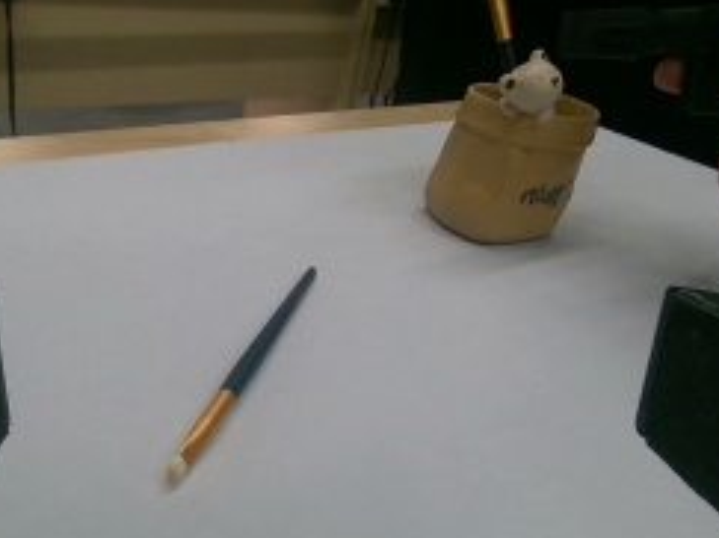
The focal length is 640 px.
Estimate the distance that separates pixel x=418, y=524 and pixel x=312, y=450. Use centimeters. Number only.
4.2
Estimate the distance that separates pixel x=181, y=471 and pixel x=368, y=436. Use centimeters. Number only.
7.0
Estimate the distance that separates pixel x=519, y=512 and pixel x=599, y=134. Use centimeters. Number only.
50.9
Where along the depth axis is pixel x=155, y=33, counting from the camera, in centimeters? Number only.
157.5
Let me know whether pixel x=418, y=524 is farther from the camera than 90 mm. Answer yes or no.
yes
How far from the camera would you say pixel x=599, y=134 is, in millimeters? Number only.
651
